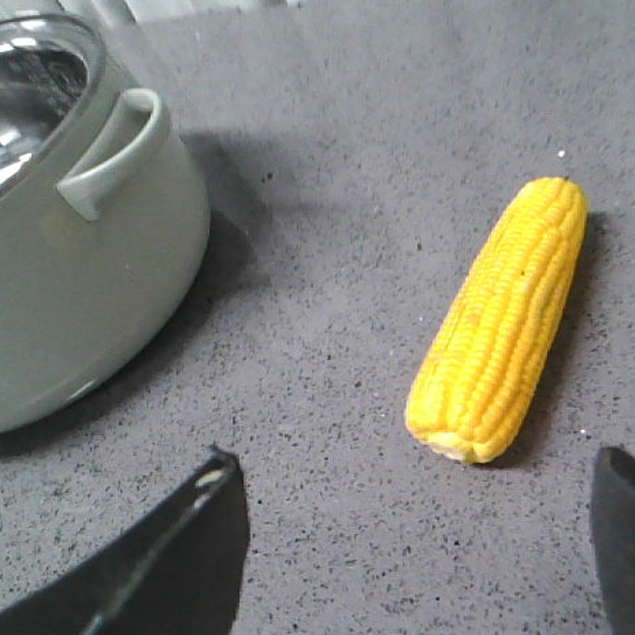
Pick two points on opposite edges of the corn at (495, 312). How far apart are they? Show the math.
Real size ≈ 4.8 cm
Opposite edges: (457, 295), (552, 339)
Apparent size = √((552 − 457)² + (339 − 295)²) = 105 px
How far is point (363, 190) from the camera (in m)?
0.444
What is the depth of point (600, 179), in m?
0.395
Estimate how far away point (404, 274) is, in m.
0.389
